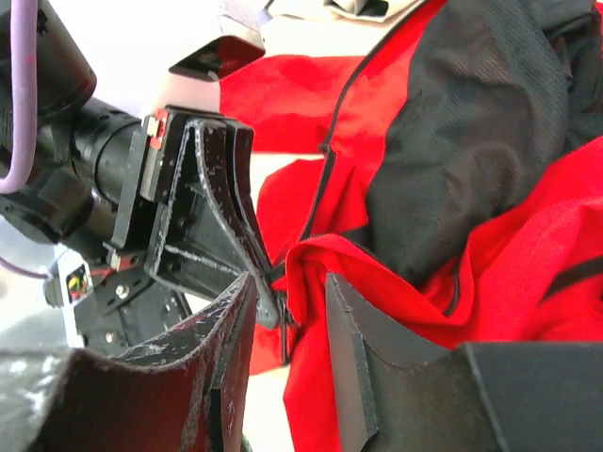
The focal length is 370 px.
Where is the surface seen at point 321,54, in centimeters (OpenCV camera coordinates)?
(2.8, -24.5, 51.4)

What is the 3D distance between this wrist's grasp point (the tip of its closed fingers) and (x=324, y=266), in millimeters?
53

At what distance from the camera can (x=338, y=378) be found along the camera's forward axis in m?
0.107

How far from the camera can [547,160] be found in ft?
0.801

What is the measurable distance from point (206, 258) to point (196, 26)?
12.2cm

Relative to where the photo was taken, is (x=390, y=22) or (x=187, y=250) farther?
(x=390, y=22)

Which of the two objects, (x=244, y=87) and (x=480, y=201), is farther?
(x=244, y=87)

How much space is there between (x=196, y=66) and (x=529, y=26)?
0.227 m

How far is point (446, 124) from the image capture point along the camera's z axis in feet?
0.871

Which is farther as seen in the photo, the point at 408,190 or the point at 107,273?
the point at 107,273

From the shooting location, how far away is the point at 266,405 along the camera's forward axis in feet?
0.988

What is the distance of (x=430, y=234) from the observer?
249mm

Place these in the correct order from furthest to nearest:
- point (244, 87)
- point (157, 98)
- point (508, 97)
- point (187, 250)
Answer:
point (244, 87)
point (508, 97)
point (187, 250)
point (157, 98)

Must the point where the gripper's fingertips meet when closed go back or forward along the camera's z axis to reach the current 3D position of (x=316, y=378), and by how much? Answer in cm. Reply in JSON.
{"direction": "forward", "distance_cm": 4.4}

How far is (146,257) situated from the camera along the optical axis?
8.72 inches

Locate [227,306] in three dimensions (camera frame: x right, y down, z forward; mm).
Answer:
(-20, 21, 102)

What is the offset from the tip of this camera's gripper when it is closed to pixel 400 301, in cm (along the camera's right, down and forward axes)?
(5.9, 2.1, 5.8)

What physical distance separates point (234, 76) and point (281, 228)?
24.8cm

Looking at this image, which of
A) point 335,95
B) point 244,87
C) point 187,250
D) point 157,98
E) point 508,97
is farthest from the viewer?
point 244,87

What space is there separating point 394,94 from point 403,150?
0.263 ft

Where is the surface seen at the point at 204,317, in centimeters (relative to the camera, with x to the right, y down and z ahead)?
(-2.5, 2.3, 9.5)

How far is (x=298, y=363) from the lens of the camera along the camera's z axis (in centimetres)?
19.5

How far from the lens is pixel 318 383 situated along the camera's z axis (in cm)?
19.4

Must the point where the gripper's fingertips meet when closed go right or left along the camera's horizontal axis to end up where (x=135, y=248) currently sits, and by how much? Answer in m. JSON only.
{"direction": "left", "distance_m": 0.095}

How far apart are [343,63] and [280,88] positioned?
3.40 inches

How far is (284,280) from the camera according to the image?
0.705 ft

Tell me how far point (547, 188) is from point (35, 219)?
433 millimetres
